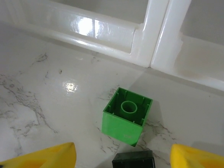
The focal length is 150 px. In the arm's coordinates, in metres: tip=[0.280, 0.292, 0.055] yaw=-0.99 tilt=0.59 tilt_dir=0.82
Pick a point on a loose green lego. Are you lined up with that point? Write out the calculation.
Loose green lego: at (127, 116)
Where the gripper would land: (128, 143)
Error right in the picture: about 0.000 m
Error up in the picture: about 0.022 m
Picture right, in the arm's axes = (cos(yaw), sin(yaw)) = (cos(-0.99), sin(-0.99)) = (0.549, -0.836)
Picture up, in the arm's axes = (-sin(yaw), cos(yaw)) = (0.836, 0.549)
Move = error right * picture right + error up * picture up = 0.000 * (0.549, -0.836) + 0.022 * (0.836, 0.549) = (0.018, 0.012) m
Target = tip + move = (0.280, 0.292) + (0.018, 0.012) = (0.298, 0.304) m
Distance to move = sqrt(0.018^2 + 0.012^2) = 0.022 m
Lined up (within 0.02 m)? 0.022 >= 0.02, so no
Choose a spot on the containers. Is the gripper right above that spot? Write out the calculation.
Containers: at (152, 36)
Where the gripper would land: (128, 143)
Error right in the picture: about 0.018 m
Error up in the picture: about 0.072 m
Picture right, in the arm's axes = (cos(yaw), sin(yaw)) = (cos(-0.99), sin(-0.99)) = (0.549, -0.836)
Picture up, in the arm's axes = (-sin(yaw), cos(yaw)) = (0.836, 0.549)
Move = error right * picture right + error up * picture up = 0.018 * (0.549, -0.836) + 0.072 * (0.836, 0.549) = (0.070, 0.024) m
Target = tip + move = (0.280, 0.292) + (0.070, 0.024) = (0.350, 0.316) m
Distance to move = sqrt(0.070^2 + 0.024^2) = 0.074 m
Lined up (within 0.02 m)? 0.074 >= 0.02, so no
